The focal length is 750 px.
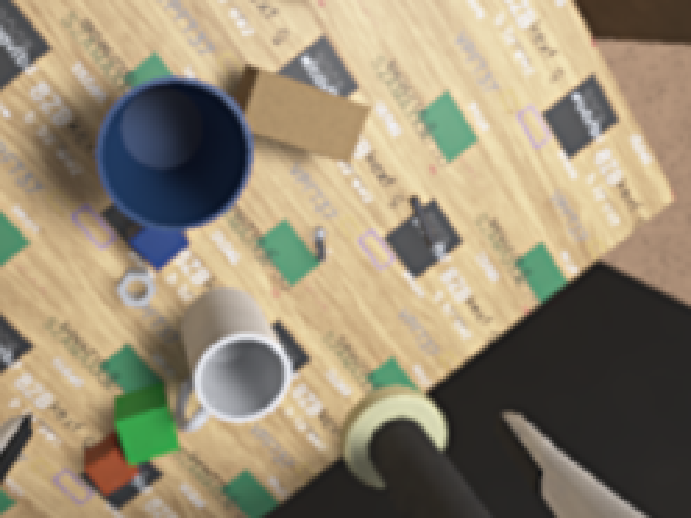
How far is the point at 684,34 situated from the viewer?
0.89 m

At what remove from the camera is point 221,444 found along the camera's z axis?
622 millimetres

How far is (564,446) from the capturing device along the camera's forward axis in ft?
2.60

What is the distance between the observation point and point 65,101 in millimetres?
499

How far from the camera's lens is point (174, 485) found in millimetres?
621

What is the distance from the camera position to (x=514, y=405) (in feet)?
2.87

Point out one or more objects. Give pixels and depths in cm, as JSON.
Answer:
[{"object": "cube", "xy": [146, 424], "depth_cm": 55.0}, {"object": "block", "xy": [157, 243], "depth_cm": 51.8}, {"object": "box", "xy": [299, 115], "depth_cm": 50.0}, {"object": "mug", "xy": [232, 369], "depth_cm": 58.2}, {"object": "nut", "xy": [140, 296], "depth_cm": 55.2}, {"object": "cup", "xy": [174, 154], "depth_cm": 53.0}]
